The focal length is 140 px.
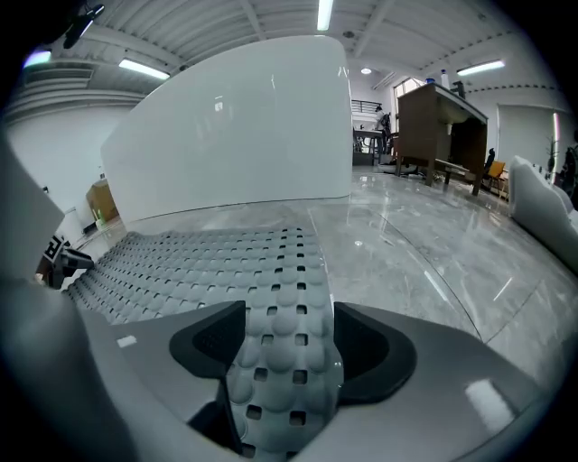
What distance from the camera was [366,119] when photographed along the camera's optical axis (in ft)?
17.207

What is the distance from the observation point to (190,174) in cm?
40.4

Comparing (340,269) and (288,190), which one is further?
(288,190)

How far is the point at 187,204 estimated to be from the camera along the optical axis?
462 mm

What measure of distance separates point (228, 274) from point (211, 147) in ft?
1.420

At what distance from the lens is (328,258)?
180 mm

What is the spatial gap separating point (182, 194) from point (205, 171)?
147 mm

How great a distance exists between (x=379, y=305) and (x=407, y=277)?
6.3 cm

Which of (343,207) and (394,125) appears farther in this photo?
(394,125)

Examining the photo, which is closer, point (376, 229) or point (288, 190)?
point (376, 229)

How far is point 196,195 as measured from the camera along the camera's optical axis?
441 millimetres

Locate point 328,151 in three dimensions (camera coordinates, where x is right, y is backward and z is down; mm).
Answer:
(112, -353, -237)

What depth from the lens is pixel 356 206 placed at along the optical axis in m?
0.351

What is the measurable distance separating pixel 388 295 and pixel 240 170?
45.9 cm

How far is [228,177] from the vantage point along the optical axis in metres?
0.406

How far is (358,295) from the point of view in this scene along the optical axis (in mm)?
125

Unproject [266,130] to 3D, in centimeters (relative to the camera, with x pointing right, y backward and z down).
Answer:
(-6.4, -33.4, -29.3)

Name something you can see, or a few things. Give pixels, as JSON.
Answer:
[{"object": "mat", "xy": [181, 261]}]
